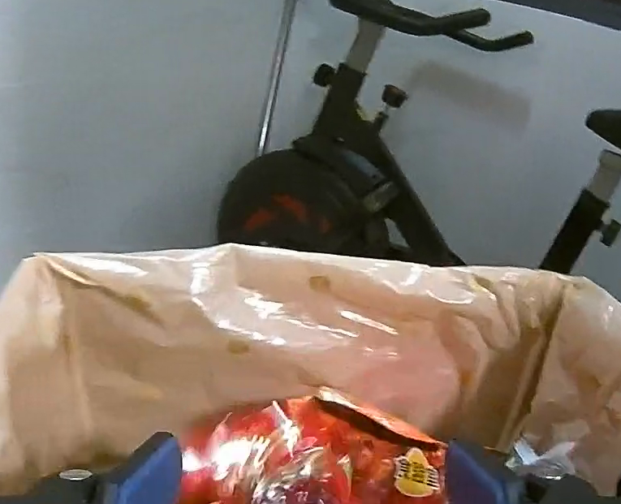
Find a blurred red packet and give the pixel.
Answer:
(291,483)

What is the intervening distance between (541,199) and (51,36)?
109.8cm

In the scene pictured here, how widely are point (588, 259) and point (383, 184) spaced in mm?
497

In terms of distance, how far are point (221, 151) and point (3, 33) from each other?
699 millimetres

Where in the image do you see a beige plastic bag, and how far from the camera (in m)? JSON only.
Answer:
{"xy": [161, 337], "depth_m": 0.270}

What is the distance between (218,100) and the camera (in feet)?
4.886

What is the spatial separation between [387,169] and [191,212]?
531mm

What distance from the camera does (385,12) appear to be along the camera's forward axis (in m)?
1.040

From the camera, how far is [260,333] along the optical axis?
11.07 inches

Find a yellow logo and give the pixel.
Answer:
(405,458)

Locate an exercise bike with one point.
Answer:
(405, 174)

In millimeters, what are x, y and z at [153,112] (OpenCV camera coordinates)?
(-353, -319, 1317)

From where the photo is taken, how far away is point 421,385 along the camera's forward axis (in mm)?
320

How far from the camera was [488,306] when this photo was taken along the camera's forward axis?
1.015ft

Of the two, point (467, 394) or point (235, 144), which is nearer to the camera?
point (467, 394)

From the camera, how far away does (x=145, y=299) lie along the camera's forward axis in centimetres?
26.5

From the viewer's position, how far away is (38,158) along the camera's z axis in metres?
1.095

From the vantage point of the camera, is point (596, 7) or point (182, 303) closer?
point (182, 303)

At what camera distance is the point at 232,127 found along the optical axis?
156.2 cm

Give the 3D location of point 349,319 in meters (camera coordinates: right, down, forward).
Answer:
(0.019, 0.033, 0.297)

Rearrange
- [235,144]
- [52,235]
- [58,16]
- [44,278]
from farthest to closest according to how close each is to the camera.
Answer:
[235,144]
[52,235]
[58,16]
[44,278]
